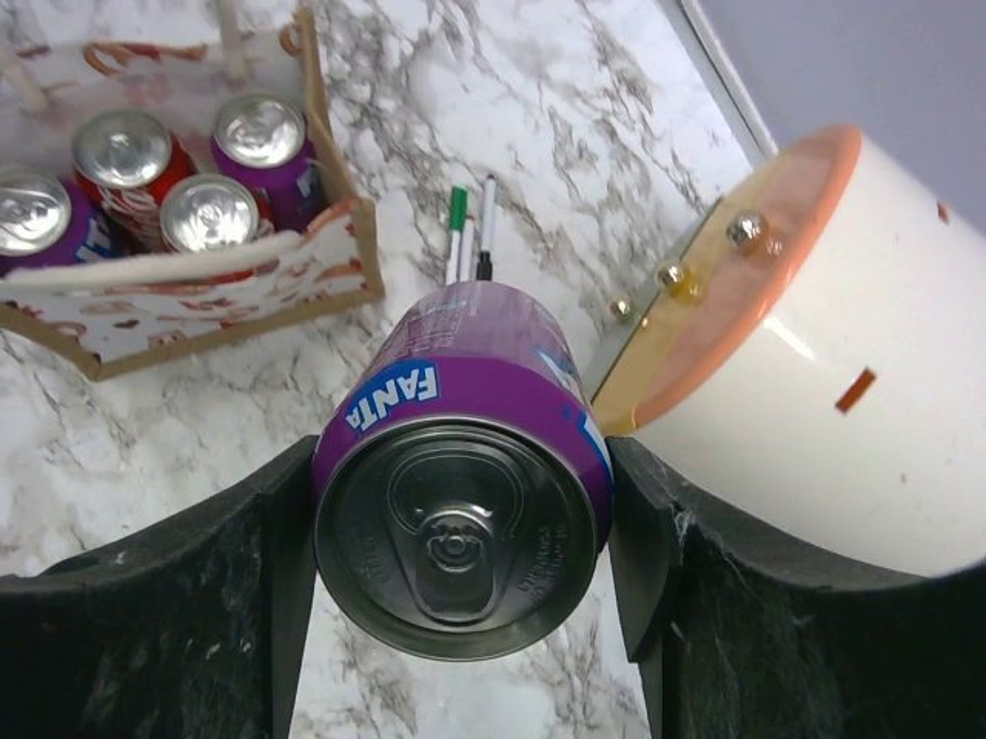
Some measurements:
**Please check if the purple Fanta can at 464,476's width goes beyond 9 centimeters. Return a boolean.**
false

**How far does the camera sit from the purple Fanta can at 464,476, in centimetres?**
about 11.0 centimeters

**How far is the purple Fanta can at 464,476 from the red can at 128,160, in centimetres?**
about 34.9 centimeters

